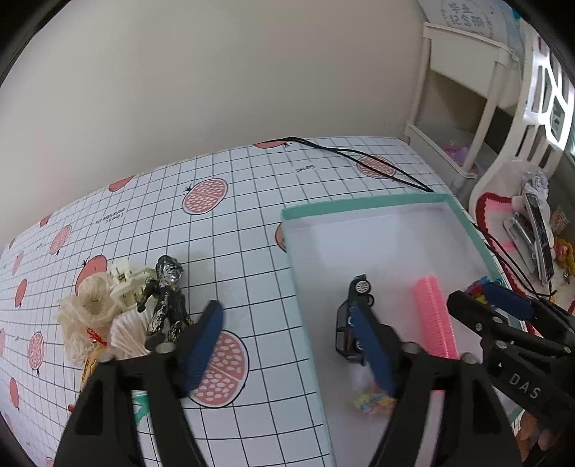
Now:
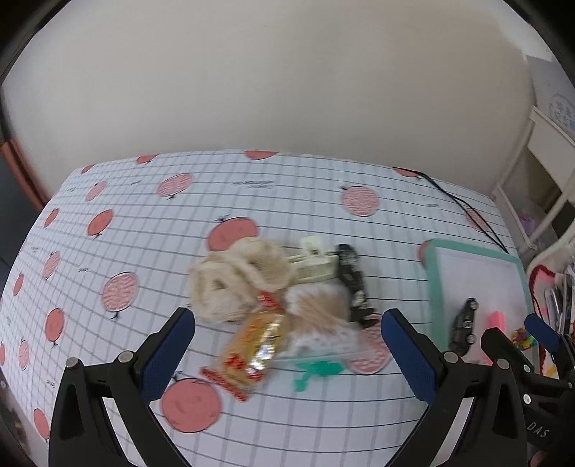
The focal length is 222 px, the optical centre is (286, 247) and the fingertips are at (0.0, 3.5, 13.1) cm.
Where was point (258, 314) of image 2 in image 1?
[92, 351]
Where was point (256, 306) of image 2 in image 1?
[91, 344]
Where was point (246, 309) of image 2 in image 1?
[87, 348]
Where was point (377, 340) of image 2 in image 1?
[220, 363]
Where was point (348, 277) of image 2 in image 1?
[157, 296]
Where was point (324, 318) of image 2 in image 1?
[134, 348]
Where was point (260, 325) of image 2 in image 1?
[90, 362]
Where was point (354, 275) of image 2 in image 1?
[160, 292]
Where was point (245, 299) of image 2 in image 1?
[84, 339]
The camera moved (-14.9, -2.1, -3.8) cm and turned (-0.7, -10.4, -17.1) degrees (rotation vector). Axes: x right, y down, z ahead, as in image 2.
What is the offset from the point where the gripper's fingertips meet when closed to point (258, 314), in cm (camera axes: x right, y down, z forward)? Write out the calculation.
Same point in image 1: (92, 351)
Lens distortion: too large to triangulate
Depth: about 19.8 cm
Right of the camera: about -2.6 cm
Down from the camera: about 6.1 cm
From the fingertips = (right, down, depth) - fingertips = (-2.6, 6.1, 19.8) - (0.0, 3.5, 13.1) = (-2.6, 2.6, 6.7) cm
Would closing now pinch that exact spot? no
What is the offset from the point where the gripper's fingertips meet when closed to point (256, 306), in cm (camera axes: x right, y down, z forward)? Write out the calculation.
Same point in image 1: (91, 344)
Lens distortion: too large to triangulate
Depth: about 20.4 cm
Right of the camera: about -2.8 cm
Down from the camera: about 5.6 cm
From the fingertips = (right, down, depth) - fingertips = (-2.8, 5.6, 20.4) - (0.0, 3.5, 13.1) = (-2.8, 2.1, 7.3) cm
Would closing now pinch that exact spot? no
